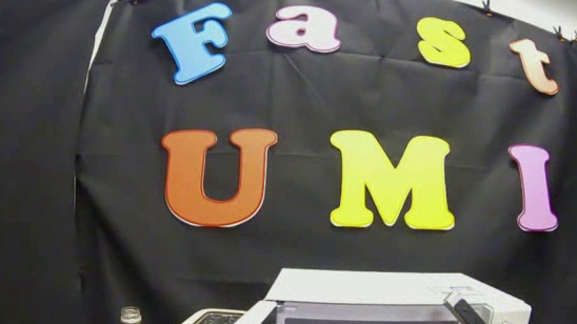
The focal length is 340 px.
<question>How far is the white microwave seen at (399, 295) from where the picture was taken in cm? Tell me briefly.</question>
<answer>Looks like 43.1 cm.</answer>
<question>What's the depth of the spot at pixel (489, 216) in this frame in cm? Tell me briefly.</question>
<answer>Roughly 78.3 cm from the viewpoint.</answer>
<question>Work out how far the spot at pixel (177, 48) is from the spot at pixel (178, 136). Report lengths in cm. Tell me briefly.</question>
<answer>Looks like 33.7 cm.</answer>
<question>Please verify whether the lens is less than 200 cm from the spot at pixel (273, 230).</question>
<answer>yes</answer>
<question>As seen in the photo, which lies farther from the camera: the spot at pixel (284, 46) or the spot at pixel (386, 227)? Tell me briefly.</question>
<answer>The spot at pixel (284, 46).</answer>
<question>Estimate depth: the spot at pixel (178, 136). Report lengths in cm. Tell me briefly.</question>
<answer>Approximately 85.2 cm.</answer>
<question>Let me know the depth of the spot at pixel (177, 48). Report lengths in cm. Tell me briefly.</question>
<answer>Roughly 94.1 cm.</answer>
